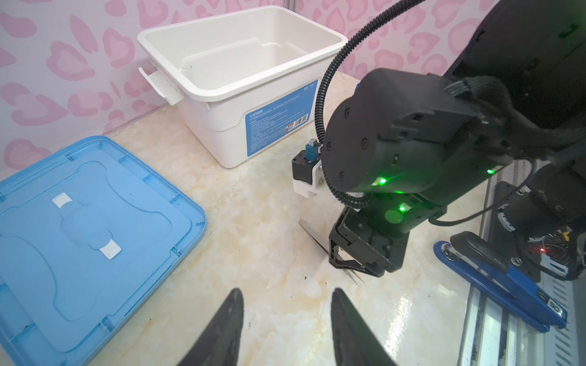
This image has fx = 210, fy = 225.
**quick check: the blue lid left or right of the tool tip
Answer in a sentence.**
From the hand's current position, the blue lid is to the left.

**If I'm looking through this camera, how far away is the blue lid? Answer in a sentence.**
The estimated depth of the blue lid from the camera is 12.8in.

